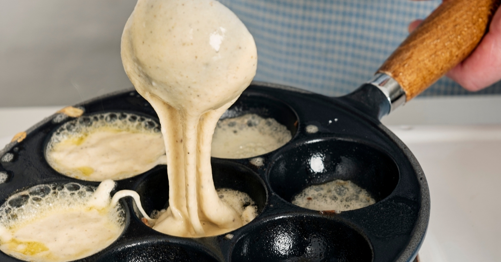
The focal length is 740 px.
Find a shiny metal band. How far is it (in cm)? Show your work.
Location: (390, 89)
Endpoints: (375, 74), (403, 104)
Apparent size = sqrt((403 - 375)^2 + (104 - 74)^2) = 41 px
Physical size: about 1.6 cm
Depth = focal length * physical size / apparent size = 740 * 1.6 / 41 = 28.9 cm
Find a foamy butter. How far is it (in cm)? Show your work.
Location: (105, 147)
Endpoints: (45, 152), (163, 142)
Apparent size = sqrt((163 - 45)^2 + (152 - 142)^2) = 118 px
Physical size: about 4.7 cm
Depth = focal length * physical size / apparent size = 740 * 4.7 / 118 = 29.5 cm
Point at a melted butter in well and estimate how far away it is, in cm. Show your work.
Location: (333, 196)
Endpoints: (292, 197), (370, 196)
Apparent size = sqrt((370 - 292)^2 + (197 - 196)^2) = 78 px
Physical size: about 3.0 cm
Depth = focal length * physical size / apparent size = 740 * 3.0 / 78 = 28.5 cm
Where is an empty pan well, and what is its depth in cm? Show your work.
Location: (333, 167)
Endpoints: (271, 167), (397, 168)
Apparent size = sqrt((397 - 271)^2 + (168 - 167)^2) = 126 px
Physical size: about 4.9 cm
Depth = focal length * physical size / apparent size = 740 * 4.9 / 126 = 28.8 cm
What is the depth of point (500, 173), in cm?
31.0
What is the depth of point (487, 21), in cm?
31.1
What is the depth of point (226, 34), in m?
0.221
